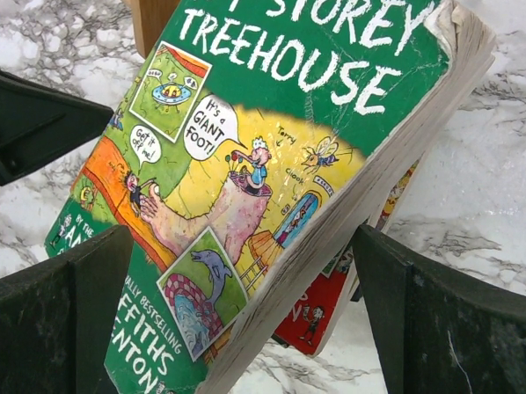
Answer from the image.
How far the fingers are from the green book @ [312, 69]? 67mm
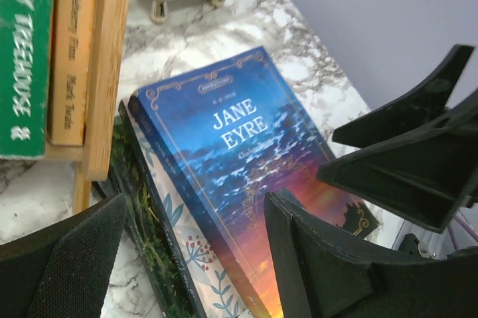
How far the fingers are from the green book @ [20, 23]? 114mm
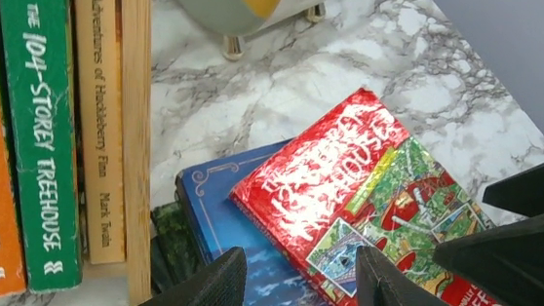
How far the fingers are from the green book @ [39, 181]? 128mm
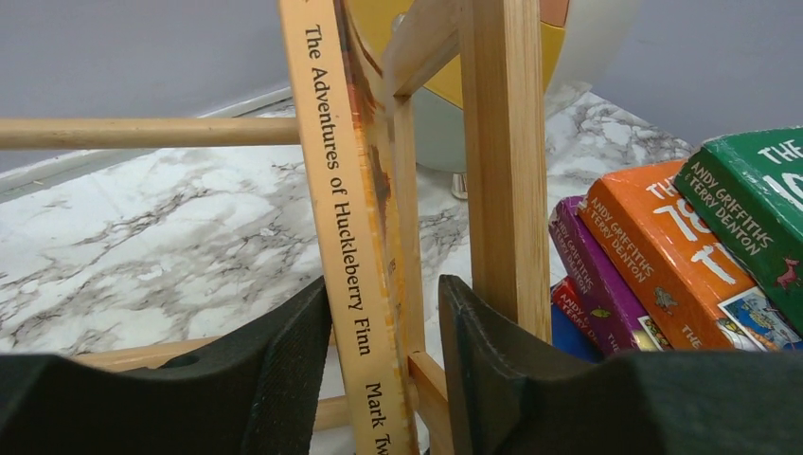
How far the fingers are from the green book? 127mm
